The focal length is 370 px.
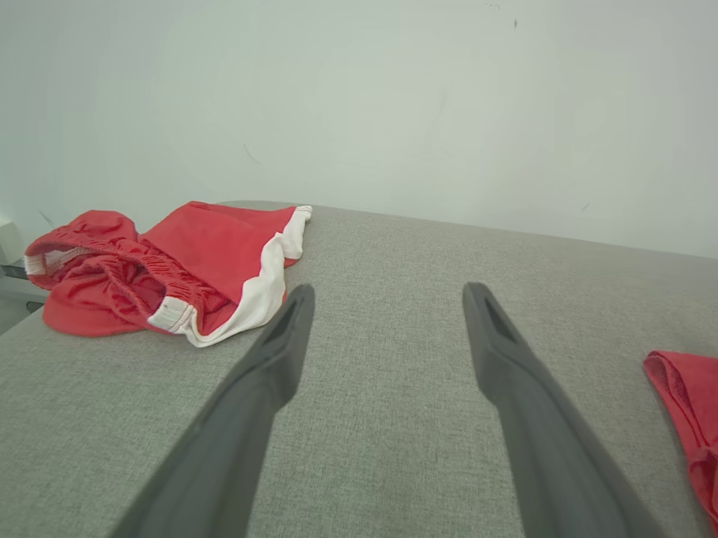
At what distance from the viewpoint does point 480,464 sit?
0.598ft

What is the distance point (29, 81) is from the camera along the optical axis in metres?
0.644

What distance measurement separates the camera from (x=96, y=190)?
2.364ft

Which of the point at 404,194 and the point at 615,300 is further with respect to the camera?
the point at 404,194

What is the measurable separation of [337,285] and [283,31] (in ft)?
1.443

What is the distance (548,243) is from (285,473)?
1.222 feet

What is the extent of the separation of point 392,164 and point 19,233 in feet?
2.709

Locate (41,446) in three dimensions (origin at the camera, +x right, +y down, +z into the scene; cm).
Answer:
(-17.2, 9.6, 19.3)

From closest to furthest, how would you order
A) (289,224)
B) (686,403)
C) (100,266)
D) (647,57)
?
(686,403)
(100,266)
(289,224)
(647,57)

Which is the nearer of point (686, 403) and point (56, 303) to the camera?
point (686, 403)

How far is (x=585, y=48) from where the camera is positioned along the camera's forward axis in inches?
18.84

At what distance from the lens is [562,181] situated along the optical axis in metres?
0.562

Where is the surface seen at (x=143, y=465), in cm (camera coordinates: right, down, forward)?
(-11.1, 10.2, 18.5)

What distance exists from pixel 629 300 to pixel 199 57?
666 mm

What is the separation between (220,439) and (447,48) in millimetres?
586

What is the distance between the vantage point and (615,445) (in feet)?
0.618

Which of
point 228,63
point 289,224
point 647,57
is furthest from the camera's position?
point 228,63

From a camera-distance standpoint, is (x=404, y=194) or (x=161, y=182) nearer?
(x=404, y=194)

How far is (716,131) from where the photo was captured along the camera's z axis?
0.488 m

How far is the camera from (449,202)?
0.610 metres

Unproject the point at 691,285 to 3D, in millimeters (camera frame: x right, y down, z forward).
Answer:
(346, 16, 341)

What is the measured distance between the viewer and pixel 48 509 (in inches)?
6.59

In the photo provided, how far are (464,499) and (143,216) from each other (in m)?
0.763
